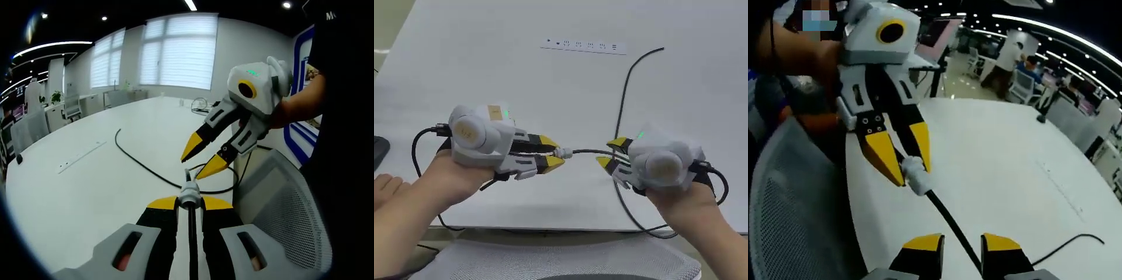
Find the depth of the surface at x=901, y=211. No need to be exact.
262mm.

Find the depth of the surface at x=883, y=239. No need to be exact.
214mm.

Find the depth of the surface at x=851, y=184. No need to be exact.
283mm.

